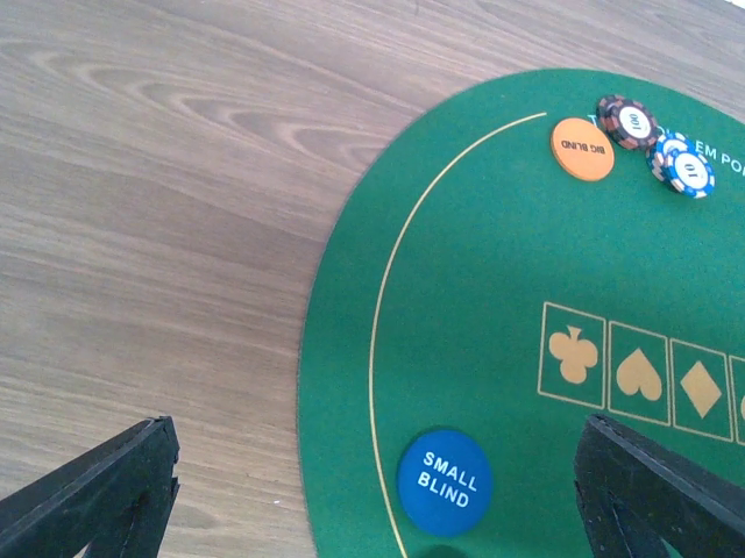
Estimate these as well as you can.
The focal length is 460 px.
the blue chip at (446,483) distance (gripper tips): 14.7 centimeters
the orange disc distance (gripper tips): 29.4 centimeters
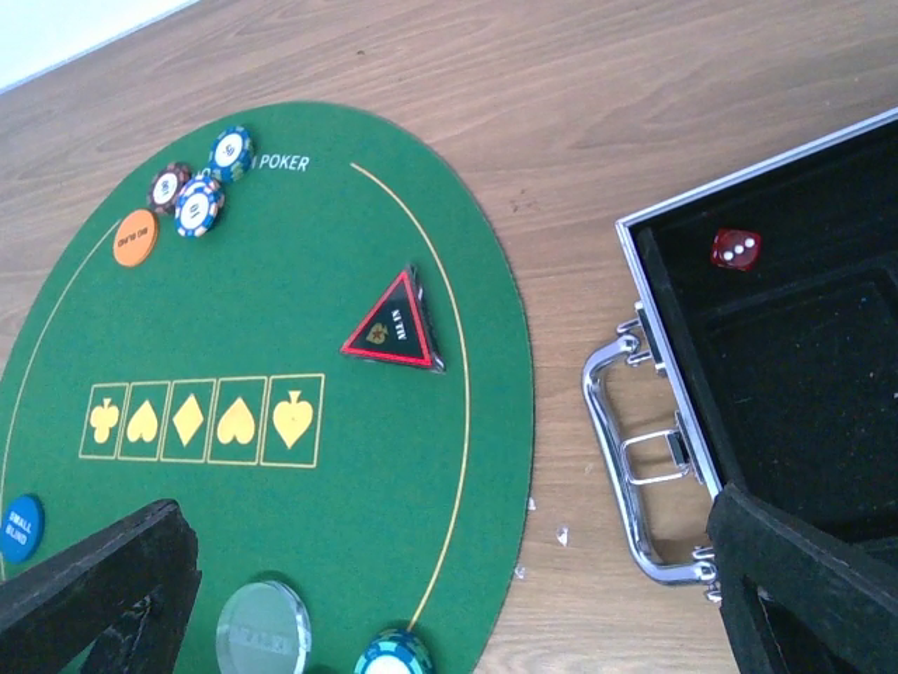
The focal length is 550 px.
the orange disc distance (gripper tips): 44.6 centimeters
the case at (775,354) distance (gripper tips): 19.4 centimeters
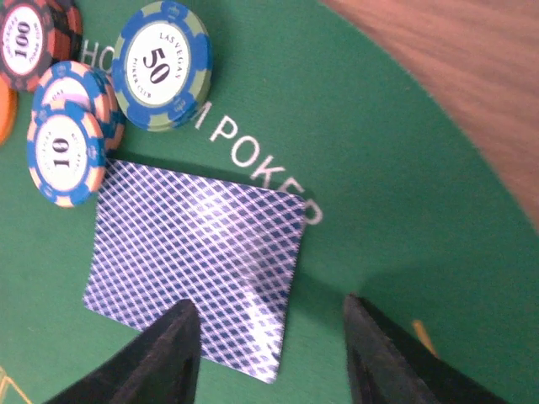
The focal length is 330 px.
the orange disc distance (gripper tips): 15.3 centimeters
